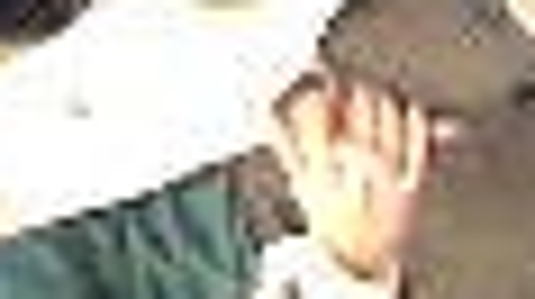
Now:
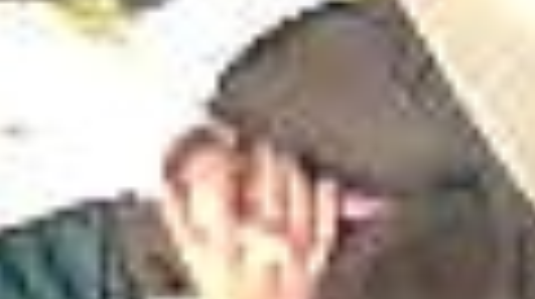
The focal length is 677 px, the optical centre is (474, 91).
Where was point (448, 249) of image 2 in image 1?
[519, 152]
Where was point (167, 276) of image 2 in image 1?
[285, 220]
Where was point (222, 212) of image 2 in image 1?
[323, 138]
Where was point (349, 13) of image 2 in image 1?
out of view
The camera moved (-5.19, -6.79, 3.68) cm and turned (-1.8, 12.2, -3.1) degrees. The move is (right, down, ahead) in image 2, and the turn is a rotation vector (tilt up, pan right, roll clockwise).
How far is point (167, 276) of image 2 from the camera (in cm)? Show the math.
Same point in image 1: (285, 220)
Lens distortion: too large to triangulate
Estimated depth ~ 52.2 cm
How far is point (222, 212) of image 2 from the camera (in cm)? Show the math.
Same point in image 1: (323, 138)
Lens distortion: too large to triangulate
Estimated depth ~ 43.2 cm
